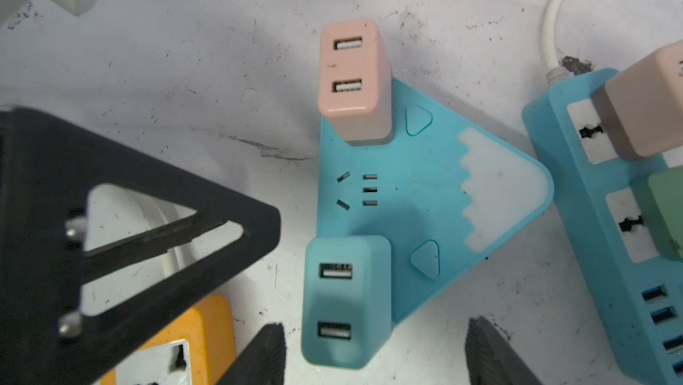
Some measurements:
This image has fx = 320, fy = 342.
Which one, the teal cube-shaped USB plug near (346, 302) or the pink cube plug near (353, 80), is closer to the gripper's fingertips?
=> The teal cube-shaped USB plug
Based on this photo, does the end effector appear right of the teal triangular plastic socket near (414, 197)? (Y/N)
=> N
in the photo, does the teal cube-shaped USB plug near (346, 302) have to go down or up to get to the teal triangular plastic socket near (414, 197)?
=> Up
